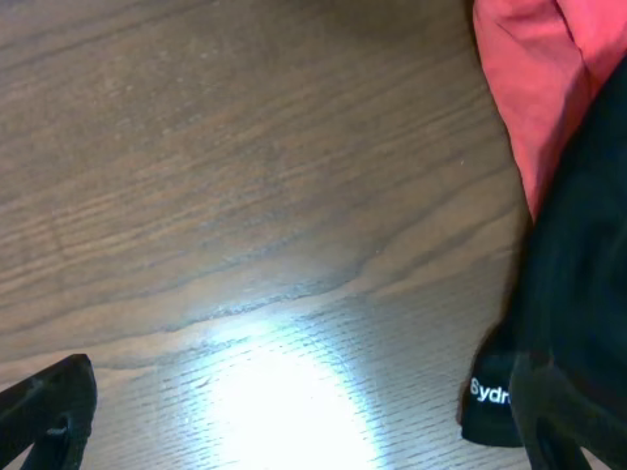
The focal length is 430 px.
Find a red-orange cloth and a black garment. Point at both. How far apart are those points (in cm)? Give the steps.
Red-orange cloth: at (554, 43), depth: about 22.2 cm
Black garment: at (609, 286), depth: about 23.1 cm
Gap across the image: about 13.4 cm
Depth gap = 23.1 - 22.2 = 0.9 cm
Distance = sqrt(gap across the image^2 + depth gap^2) = sqrt(13.4^2 + 0.9^2) = 13.4 cm
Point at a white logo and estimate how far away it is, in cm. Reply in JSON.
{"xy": [495, 393], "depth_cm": 25.0}
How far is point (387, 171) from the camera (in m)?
0.24
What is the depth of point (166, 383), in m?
0.27
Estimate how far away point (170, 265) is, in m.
0.26
